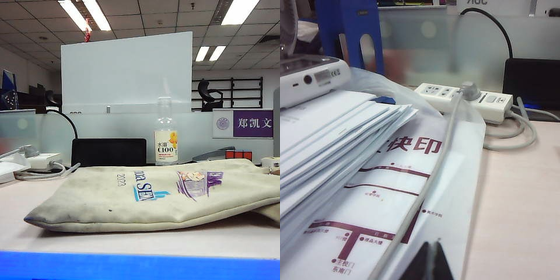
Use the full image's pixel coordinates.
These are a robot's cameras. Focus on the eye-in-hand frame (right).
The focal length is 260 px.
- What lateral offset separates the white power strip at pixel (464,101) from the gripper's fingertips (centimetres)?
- Right 1.8 cm
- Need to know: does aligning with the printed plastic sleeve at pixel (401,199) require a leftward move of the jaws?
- Yes
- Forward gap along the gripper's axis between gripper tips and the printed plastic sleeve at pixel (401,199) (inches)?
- Approx. 5.7 in
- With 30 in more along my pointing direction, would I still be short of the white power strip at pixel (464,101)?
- No
